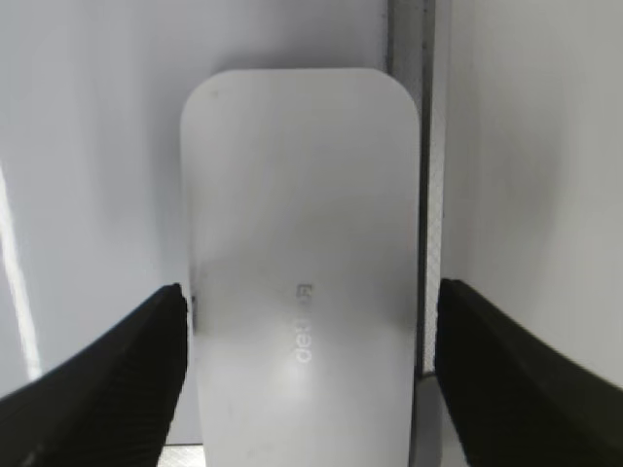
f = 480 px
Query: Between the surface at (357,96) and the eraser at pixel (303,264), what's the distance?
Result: 0.048 metres
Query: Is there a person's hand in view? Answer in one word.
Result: No
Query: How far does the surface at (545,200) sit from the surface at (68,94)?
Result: 0.158 metres
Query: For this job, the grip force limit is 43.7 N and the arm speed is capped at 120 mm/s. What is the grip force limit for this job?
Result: The grip force limit is 43.7 N.
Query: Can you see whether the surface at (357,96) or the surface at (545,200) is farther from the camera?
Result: the surface at (545,200)
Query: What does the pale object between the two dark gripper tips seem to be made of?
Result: It seems to be made of smooth plastic.
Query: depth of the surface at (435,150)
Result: 0.154 metres
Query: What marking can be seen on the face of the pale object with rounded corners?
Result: It has a small raised logo that seems to read "deli", turned sideways.
